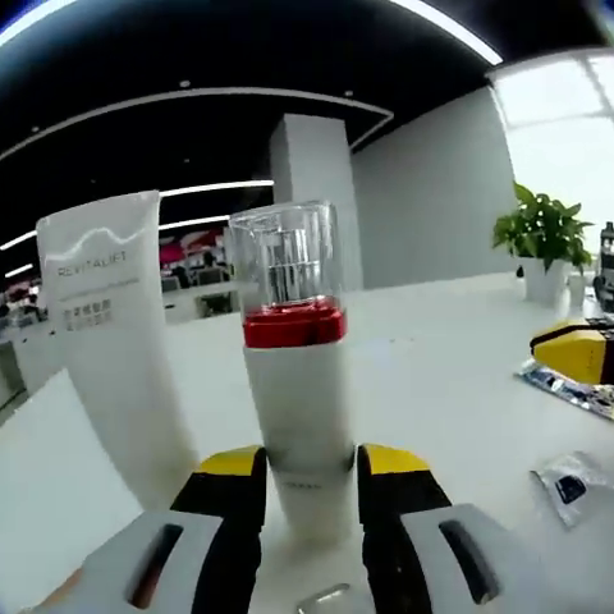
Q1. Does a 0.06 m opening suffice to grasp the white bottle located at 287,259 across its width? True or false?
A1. True

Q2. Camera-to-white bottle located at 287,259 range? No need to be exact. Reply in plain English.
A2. From where the picture was taken, the white bottle located at 287,259 is about 0.08 m away.

